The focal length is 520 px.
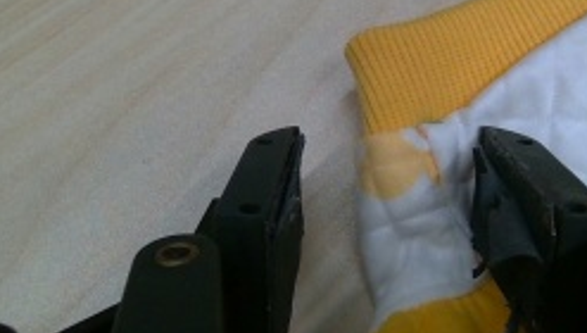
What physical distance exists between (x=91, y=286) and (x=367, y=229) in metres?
0.060

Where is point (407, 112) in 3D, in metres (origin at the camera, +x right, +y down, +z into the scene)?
(0.021, -0.010, 0.093)

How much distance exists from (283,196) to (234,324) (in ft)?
0.068

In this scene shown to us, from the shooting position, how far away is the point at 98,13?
136mm

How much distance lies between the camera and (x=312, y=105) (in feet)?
0.403

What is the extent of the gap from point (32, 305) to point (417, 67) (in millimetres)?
92

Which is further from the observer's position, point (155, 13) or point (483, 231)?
point (155, 13)

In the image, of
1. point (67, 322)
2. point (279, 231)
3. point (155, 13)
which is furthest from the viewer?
point (155, 13)

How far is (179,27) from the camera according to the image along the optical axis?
0.133 m

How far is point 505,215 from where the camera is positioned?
0.074 m

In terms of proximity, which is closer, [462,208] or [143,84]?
[462,208]

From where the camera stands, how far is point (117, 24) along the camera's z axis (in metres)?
0.134

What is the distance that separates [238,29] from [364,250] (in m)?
0.065

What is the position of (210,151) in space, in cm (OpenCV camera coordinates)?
(-1.9, -0.4, 12.1)

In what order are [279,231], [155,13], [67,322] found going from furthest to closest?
[155,13] → [67,322] → [279,231]

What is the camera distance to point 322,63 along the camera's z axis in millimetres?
126

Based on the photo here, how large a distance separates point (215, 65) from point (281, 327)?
0.233ft

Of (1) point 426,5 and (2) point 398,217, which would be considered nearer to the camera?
(2) point 398,217

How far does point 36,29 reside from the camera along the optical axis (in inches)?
5.34

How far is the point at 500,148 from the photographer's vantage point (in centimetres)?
8.0

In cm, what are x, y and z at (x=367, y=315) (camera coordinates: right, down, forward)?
(1.6, 3.1, 10.7)

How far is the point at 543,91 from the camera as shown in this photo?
88 millimetres

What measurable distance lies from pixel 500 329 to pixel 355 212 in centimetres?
4.3
